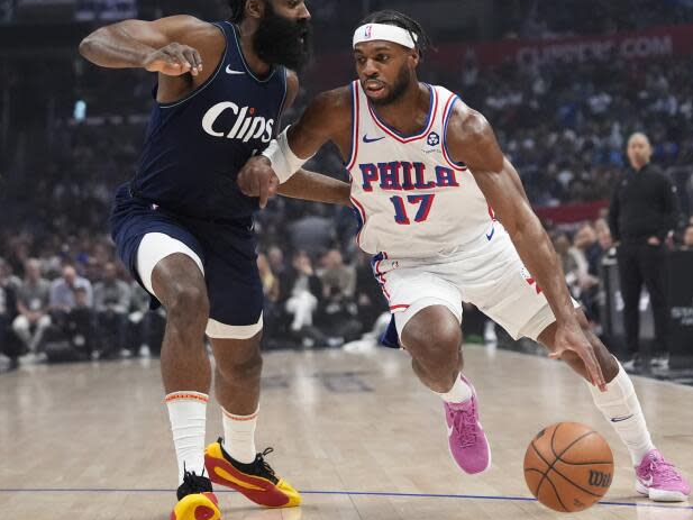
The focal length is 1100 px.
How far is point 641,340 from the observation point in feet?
35.7

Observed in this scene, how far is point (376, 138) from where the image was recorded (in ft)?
13.4

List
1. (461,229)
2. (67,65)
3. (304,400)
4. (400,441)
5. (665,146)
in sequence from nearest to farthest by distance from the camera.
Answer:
(461,229) → (400,441) → (304,400) → (665,146) → (67,65)

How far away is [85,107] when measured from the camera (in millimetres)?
25617

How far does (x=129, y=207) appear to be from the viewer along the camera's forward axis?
4119 millimetres

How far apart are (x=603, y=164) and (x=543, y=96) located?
378 cm

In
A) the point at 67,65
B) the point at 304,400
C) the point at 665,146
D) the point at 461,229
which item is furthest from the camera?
the point at 67,65

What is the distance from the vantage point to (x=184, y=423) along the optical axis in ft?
11.7

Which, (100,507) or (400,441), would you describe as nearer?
(100,507)

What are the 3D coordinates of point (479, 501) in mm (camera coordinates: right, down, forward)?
(492, 896, 4105)

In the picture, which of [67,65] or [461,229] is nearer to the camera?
[461,229]

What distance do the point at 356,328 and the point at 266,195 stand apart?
11497 mm

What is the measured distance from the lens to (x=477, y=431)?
418 centimetres

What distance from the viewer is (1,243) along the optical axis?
64.1 feet

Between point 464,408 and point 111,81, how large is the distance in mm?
22512

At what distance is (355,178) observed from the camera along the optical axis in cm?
418

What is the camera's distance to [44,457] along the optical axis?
5.88 m

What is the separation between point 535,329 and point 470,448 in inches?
20.1

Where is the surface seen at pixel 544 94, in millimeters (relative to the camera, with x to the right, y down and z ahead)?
(4281, -3575, 23792)

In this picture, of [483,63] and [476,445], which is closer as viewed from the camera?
[476,445]

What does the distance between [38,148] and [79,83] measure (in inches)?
74.5

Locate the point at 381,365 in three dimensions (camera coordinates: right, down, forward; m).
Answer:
(0.37, 1.12, 11.70)

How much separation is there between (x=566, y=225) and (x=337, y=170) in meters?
6.52
